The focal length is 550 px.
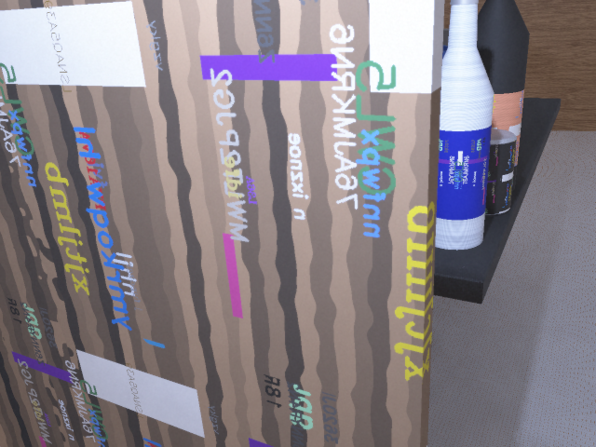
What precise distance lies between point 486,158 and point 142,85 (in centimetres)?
43.5

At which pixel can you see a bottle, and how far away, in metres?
(463, 134), 0.623 metres

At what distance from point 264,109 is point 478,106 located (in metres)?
0.37

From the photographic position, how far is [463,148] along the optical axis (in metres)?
0.63

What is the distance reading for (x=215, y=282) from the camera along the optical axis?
0.40 meters

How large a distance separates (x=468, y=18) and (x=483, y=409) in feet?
3.57

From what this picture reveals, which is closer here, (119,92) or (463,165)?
(119,92)

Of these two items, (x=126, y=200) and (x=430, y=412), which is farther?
(x=430, y=412)

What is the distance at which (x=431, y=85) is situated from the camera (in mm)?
272

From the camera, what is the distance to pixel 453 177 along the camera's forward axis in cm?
64.5

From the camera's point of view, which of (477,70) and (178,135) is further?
(477,70)

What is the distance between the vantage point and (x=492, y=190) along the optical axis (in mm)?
750

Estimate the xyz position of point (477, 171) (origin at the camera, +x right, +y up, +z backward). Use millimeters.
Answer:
(211, 61, -643)

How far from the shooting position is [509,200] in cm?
77.1

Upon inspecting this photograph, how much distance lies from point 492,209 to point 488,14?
0.897 feet

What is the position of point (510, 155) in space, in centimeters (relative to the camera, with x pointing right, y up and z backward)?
(28.8, 9.1, -73.9)

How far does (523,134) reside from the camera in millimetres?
1162

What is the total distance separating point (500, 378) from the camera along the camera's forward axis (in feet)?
4.88
